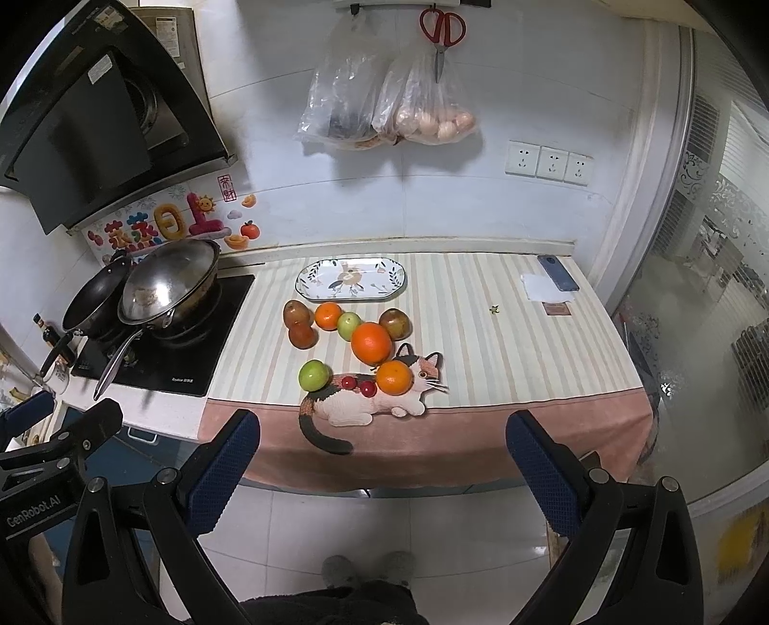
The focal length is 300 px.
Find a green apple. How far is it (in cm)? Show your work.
Location: (314, 375)
Edge pixels: (303, 365), (324, 386)
Apparent size = sqrt((324 - 303)**2 + (386 - 365)**2) = 30 px
True size ~ 5.6 cm
Depth = focal length * true size / apparent size = 300 * 5.6 / 30 = 56.0 cm
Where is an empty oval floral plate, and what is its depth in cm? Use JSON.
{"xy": [351, 279], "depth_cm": 75.9}
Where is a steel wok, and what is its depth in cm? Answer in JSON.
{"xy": [168, 281], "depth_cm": 53.4}
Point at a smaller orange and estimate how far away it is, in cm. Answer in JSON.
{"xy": [394, 378], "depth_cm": 51.9}
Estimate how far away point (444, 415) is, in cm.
51.0
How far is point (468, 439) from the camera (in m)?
0.47
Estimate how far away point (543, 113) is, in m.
0.50
